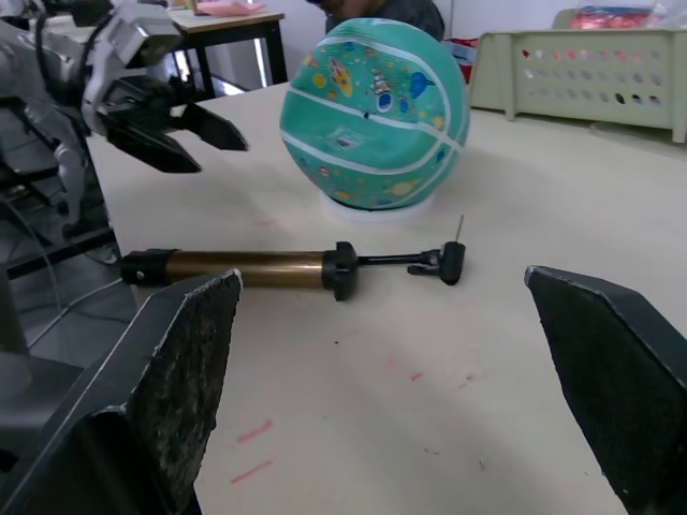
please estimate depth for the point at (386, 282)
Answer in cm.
Around 31.2cm.

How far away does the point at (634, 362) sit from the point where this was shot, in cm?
Roughly 6.5cm from the viewpoint.

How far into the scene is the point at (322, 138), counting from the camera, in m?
0.371m, roughly.

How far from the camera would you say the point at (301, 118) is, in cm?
Roughly 38.1cm.

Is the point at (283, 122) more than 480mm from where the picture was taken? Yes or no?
No.

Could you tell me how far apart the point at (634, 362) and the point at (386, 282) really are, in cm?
roughly 24.7cm

